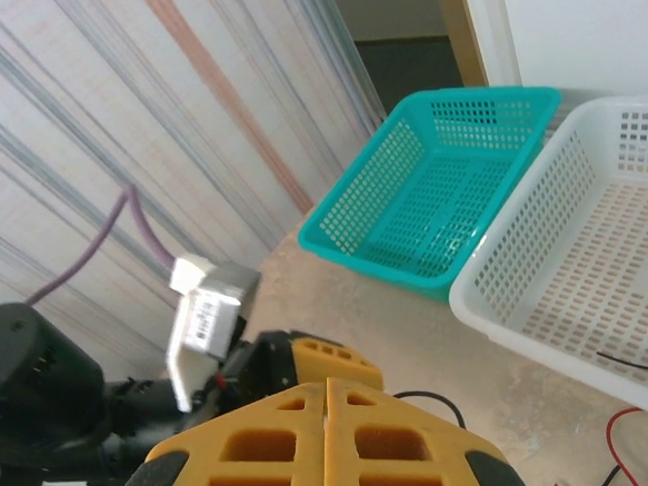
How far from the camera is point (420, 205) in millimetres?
713

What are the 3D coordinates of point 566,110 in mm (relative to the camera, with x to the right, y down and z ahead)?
(399, -218, 714)

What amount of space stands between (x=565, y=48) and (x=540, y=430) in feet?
1.776

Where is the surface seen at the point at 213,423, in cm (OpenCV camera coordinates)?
(-1.8, 3.0, 7.2)

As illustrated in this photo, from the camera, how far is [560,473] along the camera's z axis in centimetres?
40.3

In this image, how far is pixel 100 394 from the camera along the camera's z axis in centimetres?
23.9

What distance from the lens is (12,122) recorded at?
58.5 cm

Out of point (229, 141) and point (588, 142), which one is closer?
point (588, 142)

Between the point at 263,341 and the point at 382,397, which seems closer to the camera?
the point at 382,397

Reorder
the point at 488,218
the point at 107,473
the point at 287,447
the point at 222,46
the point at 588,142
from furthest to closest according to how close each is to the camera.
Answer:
the point at 222,46, the point at 588,142, the point at 488,218, the point at 107,473, the point at 287,447

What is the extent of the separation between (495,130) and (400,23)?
2.520m

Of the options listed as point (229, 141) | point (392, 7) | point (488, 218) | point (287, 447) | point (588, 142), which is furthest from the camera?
point (392, 7)

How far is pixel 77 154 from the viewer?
64.4cm

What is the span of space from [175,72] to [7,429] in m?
0.617

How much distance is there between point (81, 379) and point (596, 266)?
52.4 centimetres

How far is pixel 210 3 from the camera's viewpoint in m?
0.695

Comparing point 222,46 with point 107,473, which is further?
point 222,46

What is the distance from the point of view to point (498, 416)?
459 millimetres

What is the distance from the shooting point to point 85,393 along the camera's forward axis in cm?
22.7

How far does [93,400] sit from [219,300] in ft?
0.302

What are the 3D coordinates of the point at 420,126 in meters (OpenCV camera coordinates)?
(0.169, -0.203, 0.761)

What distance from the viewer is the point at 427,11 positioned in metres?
2.623

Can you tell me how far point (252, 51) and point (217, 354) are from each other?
2.193 ft
